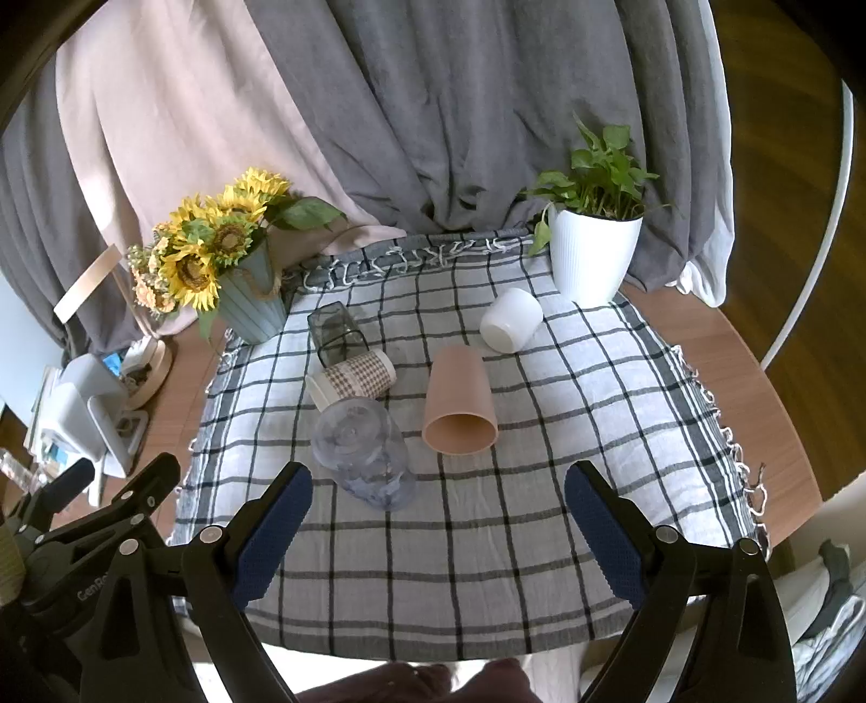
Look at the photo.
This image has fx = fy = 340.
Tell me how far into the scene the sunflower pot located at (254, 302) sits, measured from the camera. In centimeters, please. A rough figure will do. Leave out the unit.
46

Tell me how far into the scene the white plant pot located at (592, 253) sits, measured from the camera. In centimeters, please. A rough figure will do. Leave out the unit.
39

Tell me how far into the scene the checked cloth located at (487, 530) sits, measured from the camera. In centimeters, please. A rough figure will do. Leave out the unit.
29

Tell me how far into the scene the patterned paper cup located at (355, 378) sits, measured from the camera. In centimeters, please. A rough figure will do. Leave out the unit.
36

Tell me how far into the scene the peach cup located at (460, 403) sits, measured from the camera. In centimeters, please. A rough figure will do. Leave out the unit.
31

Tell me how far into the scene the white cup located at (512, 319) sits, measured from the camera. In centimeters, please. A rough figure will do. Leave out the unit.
39

